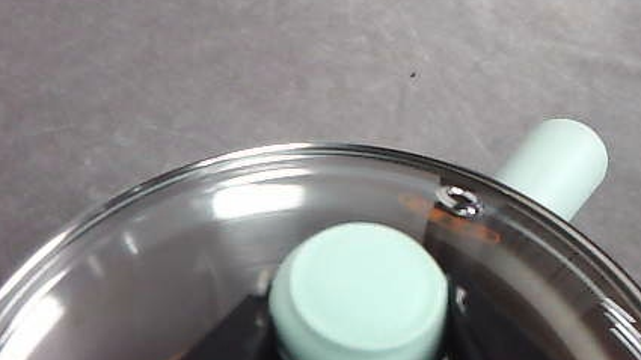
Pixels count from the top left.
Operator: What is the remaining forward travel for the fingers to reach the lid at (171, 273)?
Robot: Roughly 4.4 centimeters ahead of the tips.
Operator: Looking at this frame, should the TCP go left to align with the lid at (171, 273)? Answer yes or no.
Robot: Yes.
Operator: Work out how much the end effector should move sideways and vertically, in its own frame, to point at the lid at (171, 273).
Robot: Move 4.9 centimeters left and 2.2 centimeters down.
